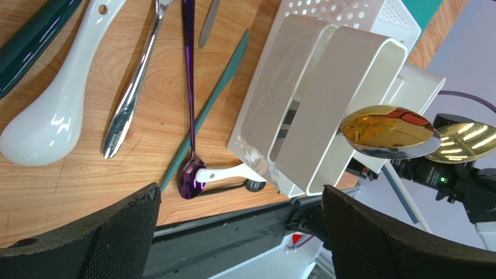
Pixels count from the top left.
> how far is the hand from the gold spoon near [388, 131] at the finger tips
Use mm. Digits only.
104
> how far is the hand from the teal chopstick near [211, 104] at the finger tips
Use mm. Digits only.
159
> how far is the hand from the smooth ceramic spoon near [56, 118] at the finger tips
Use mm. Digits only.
132
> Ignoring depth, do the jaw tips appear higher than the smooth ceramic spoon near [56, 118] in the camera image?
no
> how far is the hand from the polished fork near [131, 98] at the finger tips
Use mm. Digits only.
131
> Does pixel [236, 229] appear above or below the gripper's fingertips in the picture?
below
